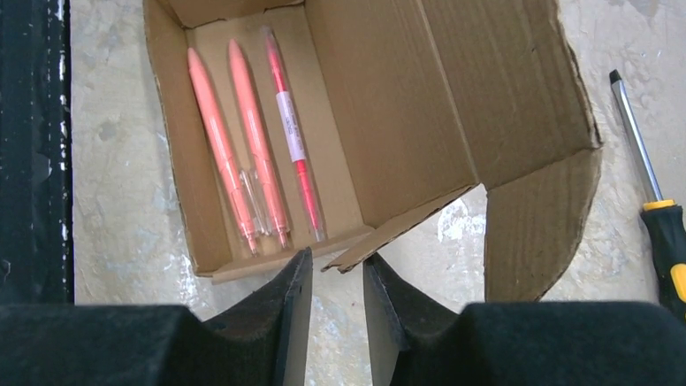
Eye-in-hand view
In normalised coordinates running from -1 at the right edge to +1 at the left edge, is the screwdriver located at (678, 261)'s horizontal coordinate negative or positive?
negative
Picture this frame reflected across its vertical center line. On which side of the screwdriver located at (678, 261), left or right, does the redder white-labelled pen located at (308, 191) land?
right
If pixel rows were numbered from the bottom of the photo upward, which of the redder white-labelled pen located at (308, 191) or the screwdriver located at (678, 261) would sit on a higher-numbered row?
the redder white-labelled pen
